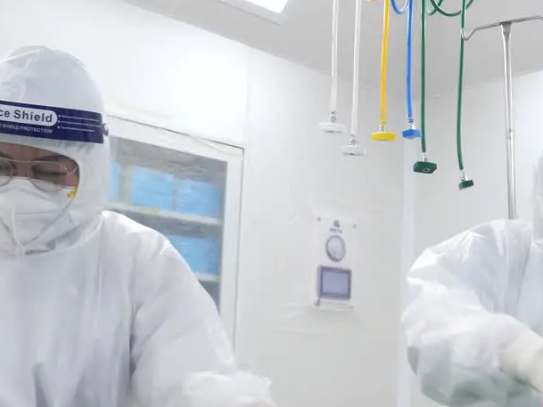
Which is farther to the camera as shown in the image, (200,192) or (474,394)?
(200,192)

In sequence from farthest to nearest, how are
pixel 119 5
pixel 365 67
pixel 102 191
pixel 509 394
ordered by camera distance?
pixel 365 67, pixel 119 5, pixel 102 191, pixel 509 394

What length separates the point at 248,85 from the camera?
3008mm

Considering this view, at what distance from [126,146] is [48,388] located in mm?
1468

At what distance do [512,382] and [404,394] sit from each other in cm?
227

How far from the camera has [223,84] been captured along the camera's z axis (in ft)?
9.63

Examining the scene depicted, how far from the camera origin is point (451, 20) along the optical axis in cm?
312

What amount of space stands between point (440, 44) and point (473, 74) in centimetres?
17

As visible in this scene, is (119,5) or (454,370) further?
(119,5)

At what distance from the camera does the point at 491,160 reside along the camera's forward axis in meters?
3.08

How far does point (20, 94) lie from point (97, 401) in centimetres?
47

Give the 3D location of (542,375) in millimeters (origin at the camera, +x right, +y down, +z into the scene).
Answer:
(331, 210, 1000)

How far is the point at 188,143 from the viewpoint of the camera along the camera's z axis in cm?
279

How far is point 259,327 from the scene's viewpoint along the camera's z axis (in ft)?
9.46

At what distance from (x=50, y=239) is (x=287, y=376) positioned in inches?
68.1

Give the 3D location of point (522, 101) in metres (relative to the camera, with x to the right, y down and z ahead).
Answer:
(0.91, -0.38, 3.03)

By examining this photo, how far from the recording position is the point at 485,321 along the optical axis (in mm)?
1180

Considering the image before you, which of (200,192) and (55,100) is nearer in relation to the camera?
(55,100)

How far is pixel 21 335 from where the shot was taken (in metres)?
1.28

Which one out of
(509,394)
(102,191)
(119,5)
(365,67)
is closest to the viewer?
(509,394)

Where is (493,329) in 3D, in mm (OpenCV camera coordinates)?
(308, 176, 1147)

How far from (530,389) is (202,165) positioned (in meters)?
1.82

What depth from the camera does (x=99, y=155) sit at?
1.36m
